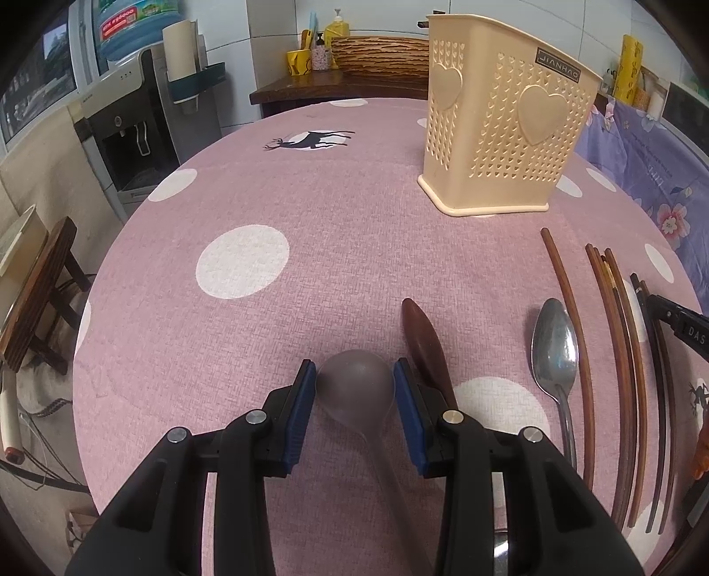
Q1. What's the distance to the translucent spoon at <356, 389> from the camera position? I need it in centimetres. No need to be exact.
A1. 11 centimetres

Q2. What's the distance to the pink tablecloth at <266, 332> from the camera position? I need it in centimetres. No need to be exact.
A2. 14 centimetres

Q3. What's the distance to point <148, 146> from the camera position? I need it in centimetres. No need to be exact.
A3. 49 centimetres

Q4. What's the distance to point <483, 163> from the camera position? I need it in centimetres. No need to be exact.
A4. 16 centimetres

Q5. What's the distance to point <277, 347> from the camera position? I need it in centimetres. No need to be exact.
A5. 13 centimetres

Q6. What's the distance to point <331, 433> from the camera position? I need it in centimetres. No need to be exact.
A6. 11 centimetres

